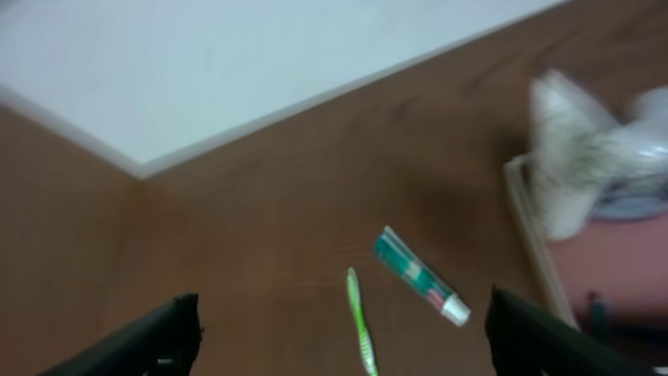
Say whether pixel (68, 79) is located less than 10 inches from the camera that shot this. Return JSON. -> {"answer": false}
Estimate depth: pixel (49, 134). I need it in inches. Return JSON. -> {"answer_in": 25.0}
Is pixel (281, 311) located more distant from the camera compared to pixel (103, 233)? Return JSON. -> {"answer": false}
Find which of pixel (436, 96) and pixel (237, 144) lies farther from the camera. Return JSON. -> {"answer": "pixel (237, 144)"}
